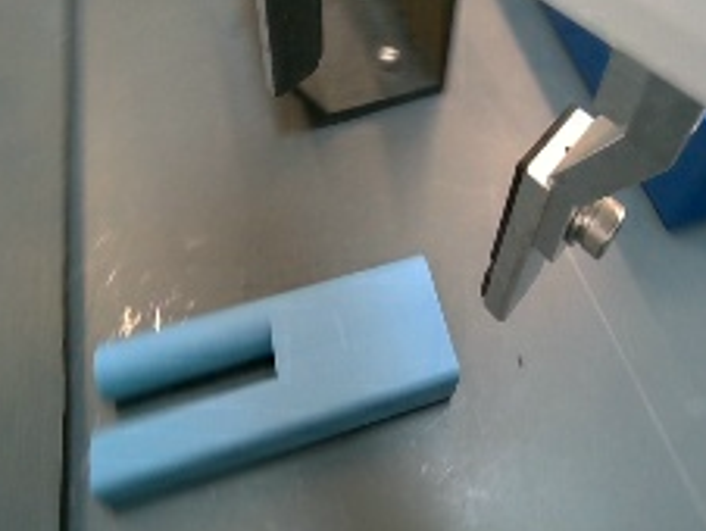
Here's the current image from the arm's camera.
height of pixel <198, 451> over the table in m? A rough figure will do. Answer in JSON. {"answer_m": 0.02}
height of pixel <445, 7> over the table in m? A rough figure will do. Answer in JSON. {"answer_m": 0.04}
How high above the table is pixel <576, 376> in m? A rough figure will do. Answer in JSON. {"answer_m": 0.00}
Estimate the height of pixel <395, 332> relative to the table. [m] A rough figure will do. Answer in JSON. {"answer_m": 0.02}
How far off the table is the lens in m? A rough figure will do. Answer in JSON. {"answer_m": 0.21}
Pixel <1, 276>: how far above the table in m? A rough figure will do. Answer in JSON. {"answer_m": 0.03}
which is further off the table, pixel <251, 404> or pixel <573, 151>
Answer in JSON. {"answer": "pixel <573, 151>"}
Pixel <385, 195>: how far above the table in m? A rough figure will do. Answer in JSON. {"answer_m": 0.00}
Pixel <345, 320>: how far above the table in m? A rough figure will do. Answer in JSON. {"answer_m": 0.02}
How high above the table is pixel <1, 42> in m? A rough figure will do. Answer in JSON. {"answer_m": 0.03}
